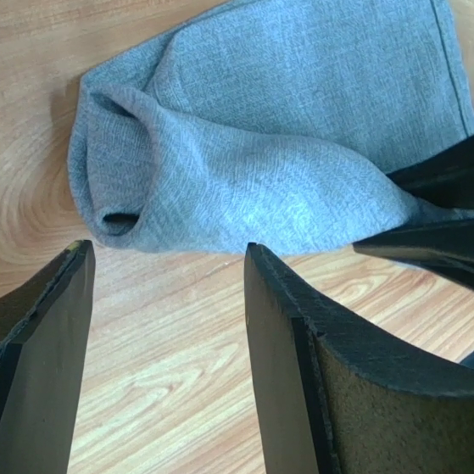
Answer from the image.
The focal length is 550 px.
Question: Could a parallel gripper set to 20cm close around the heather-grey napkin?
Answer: yes

